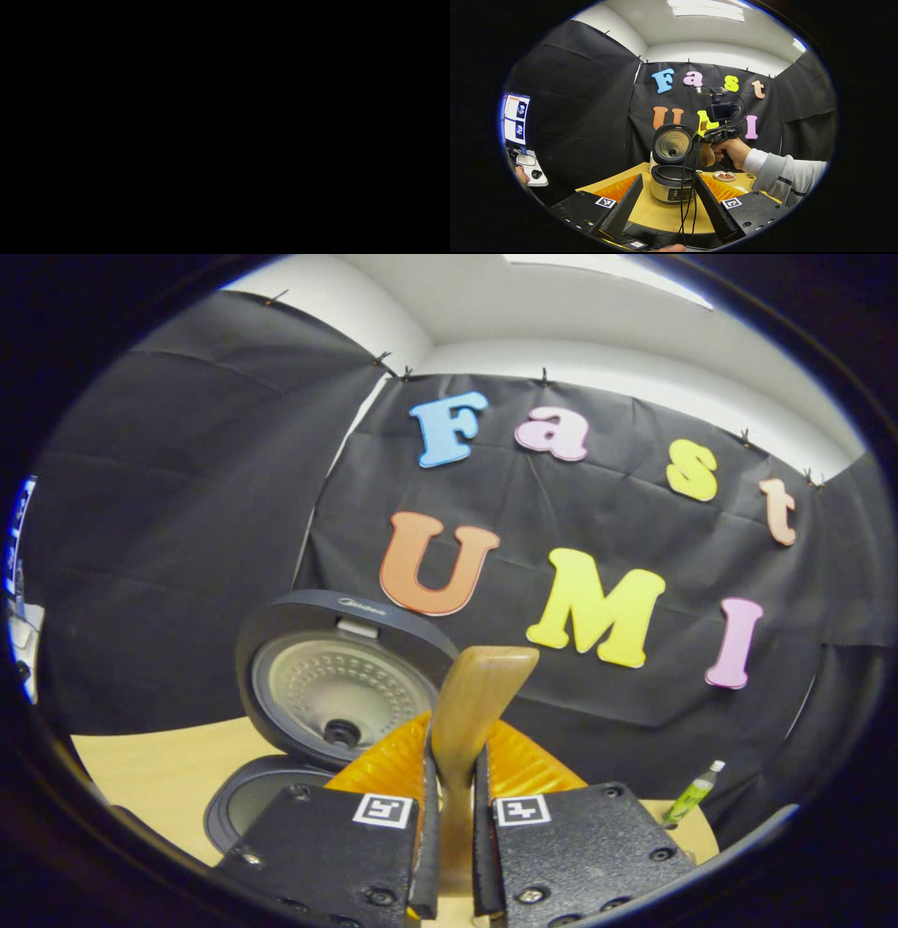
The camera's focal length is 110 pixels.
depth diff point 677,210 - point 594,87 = -0.37 metres
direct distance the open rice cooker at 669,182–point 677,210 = 0.16 metres
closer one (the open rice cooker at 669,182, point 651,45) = The open rice cooker at 669,182
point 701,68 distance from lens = 1.15 metres
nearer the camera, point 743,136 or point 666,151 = Point 666,151
